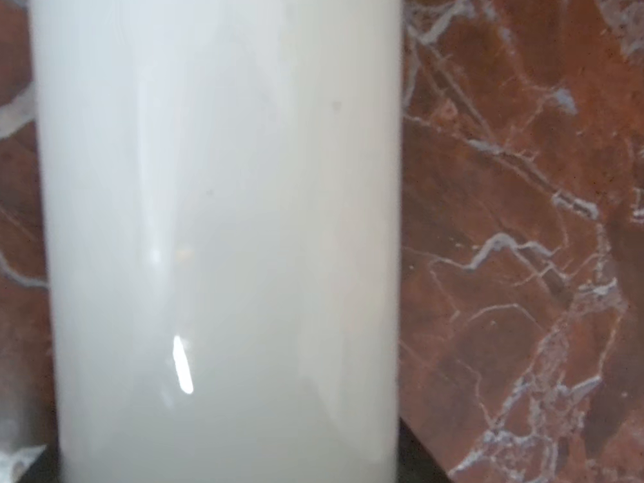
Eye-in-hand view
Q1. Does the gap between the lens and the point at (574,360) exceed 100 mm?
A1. yes

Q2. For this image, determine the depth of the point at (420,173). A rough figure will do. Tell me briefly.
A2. 120 mm from the camera.

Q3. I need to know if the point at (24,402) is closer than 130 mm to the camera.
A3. yes

